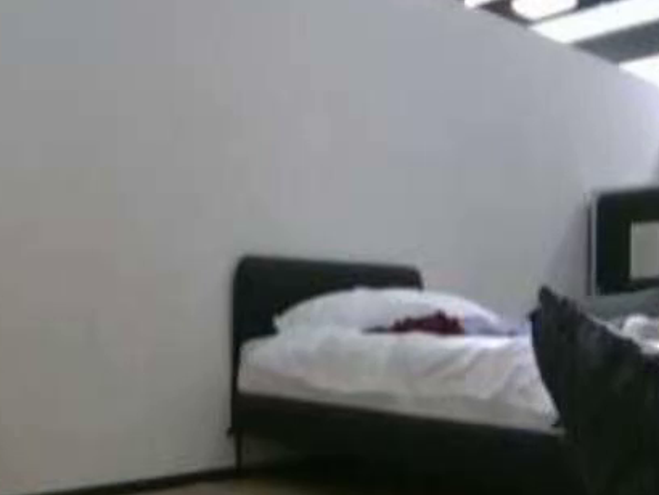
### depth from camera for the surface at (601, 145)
Roughly 6265 millimeters

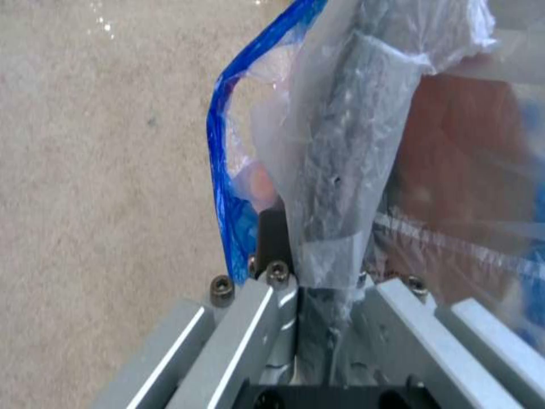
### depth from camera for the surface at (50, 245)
Roughly 388 millimeters

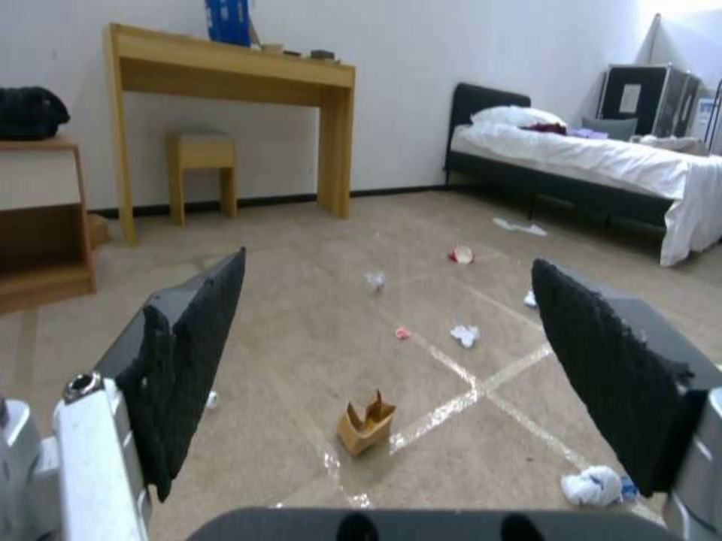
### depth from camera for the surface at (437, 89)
Roughly 3468 millimeters

